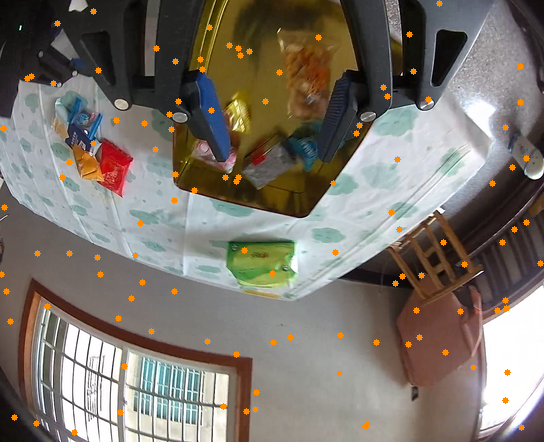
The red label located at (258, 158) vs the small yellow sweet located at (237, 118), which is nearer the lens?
small yellow sweet
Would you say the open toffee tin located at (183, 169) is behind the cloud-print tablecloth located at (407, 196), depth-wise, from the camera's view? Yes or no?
No
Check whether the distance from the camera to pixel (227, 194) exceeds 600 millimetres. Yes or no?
No
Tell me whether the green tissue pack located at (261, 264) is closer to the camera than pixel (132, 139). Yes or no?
No
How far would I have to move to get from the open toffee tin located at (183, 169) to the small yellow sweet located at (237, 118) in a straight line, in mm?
99
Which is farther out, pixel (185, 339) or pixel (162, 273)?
pixel (162, 273)
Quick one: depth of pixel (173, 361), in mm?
900
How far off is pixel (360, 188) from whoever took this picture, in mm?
296
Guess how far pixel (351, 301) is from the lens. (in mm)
1613
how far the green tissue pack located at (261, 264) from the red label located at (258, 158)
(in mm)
223
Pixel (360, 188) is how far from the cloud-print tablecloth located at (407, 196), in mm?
95
